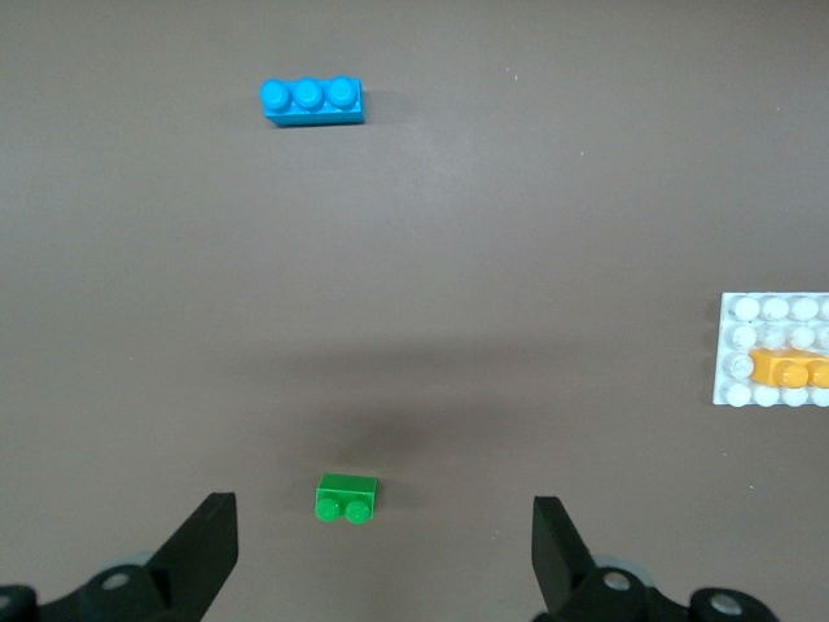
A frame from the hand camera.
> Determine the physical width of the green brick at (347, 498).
Around 64mm, I'd say.
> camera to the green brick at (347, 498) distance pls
Roughly 536mm from the viewpoint.
